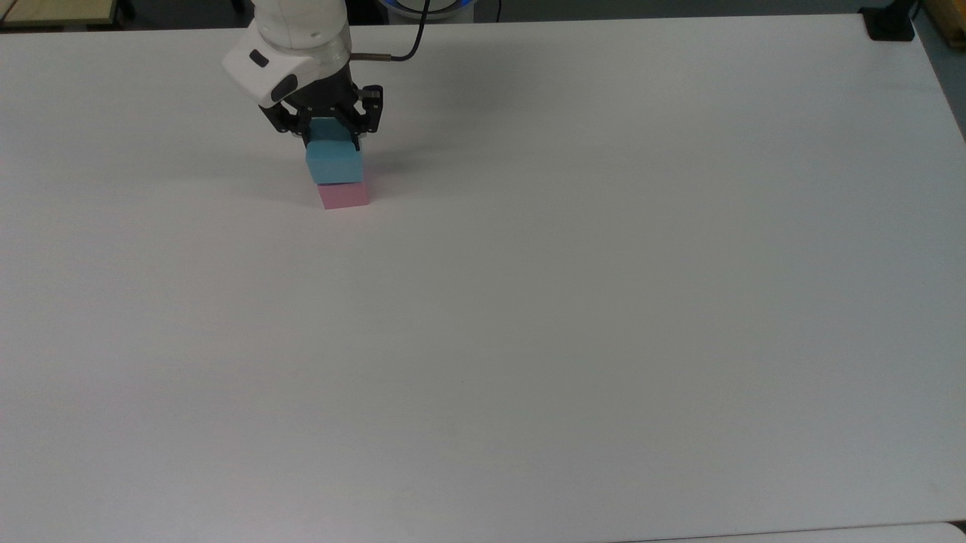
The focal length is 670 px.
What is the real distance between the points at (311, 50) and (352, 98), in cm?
12.3
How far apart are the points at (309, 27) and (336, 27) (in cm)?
3.1
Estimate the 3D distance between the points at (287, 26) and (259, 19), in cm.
3.7
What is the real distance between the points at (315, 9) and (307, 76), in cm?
8.1
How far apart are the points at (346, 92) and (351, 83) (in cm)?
1.3
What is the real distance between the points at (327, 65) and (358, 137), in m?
0.175
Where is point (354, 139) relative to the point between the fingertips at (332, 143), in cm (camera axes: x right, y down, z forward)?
3.3, -0.1, -2.4
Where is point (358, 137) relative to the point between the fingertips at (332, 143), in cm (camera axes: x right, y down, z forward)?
3.7, -0.4, -2.1
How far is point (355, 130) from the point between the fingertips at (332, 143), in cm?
5.9
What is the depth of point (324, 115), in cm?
78.8
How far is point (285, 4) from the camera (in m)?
0.587
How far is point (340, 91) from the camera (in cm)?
72.9
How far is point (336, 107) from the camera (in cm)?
76.6
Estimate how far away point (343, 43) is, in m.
0.668
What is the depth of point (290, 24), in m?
0.614
